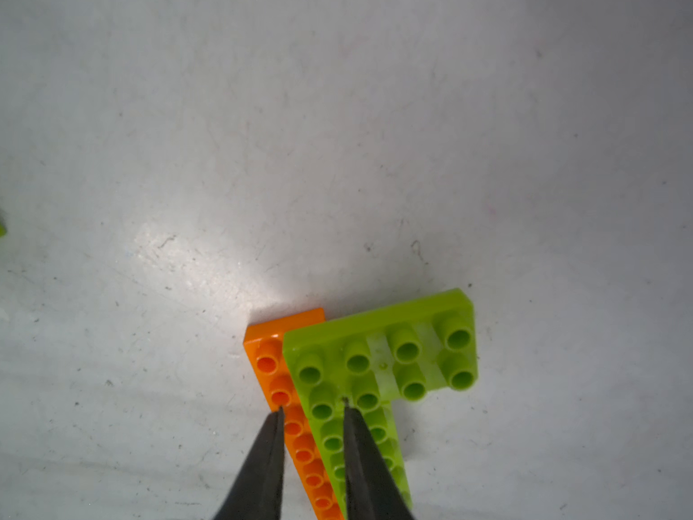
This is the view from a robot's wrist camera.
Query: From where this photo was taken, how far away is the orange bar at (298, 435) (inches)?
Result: 4.7
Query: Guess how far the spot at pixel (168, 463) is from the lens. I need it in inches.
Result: 5.4
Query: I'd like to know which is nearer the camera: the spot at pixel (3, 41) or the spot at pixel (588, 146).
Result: spot at pixel (3, 41)
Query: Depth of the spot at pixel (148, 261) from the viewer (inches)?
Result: 3.9
